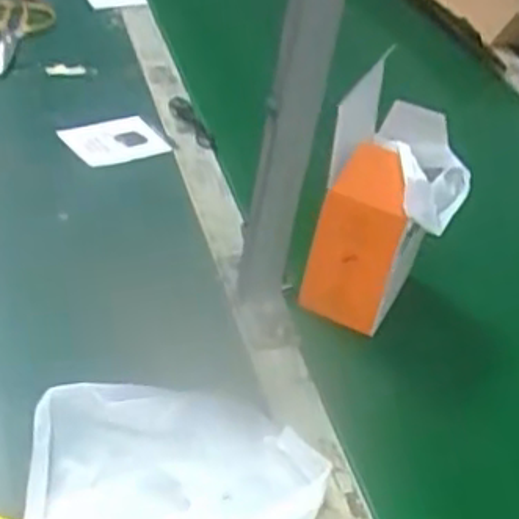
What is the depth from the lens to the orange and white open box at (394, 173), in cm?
64.3
